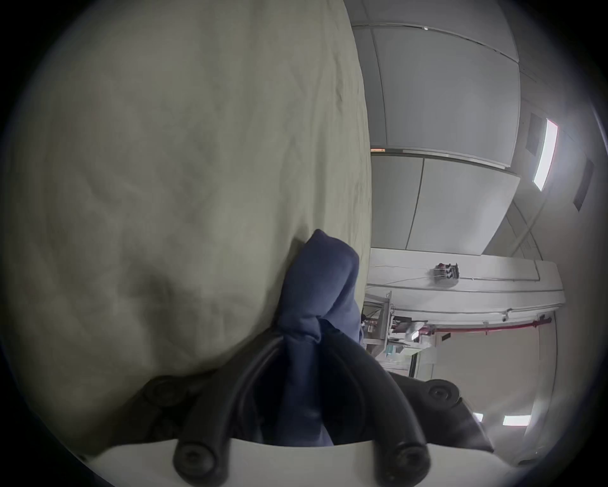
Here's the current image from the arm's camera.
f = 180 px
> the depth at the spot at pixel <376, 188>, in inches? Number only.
59.4
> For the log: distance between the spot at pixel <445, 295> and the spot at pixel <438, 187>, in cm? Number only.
183.9
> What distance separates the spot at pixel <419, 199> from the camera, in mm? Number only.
1427
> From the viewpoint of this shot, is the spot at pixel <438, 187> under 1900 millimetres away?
Yes.
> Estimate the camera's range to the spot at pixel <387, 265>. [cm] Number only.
260.7
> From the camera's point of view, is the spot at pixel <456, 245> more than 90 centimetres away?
Yes.
